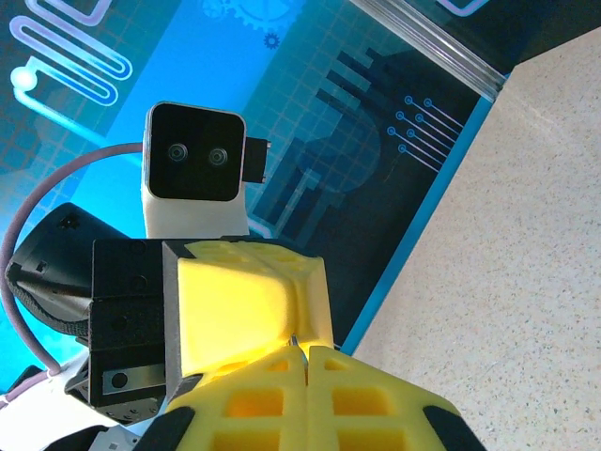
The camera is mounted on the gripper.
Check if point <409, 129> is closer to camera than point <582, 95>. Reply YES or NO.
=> NO
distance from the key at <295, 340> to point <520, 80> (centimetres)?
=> 75.4 centimeters
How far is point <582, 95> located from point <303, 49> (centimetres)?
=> 47.2 centimeters
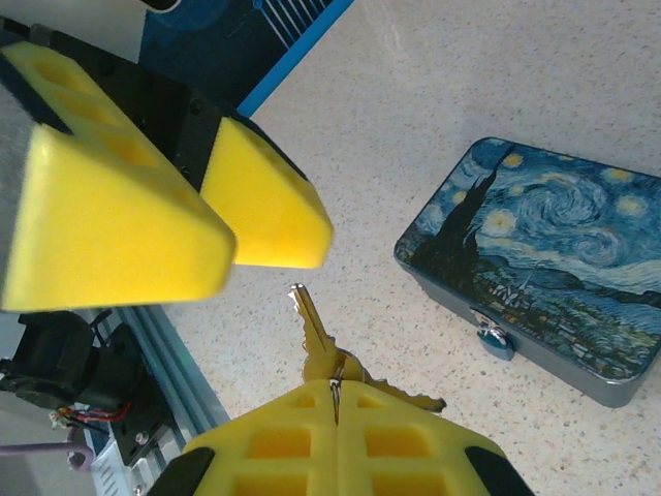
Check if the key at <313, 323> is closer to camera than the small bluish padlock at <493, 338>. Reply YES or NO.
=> YES
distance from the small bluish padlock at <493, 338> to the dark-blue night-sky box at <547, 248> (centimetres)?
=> 7.6 centimeters
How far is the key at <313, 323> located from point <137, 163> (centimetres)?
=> 5.4 centimeters
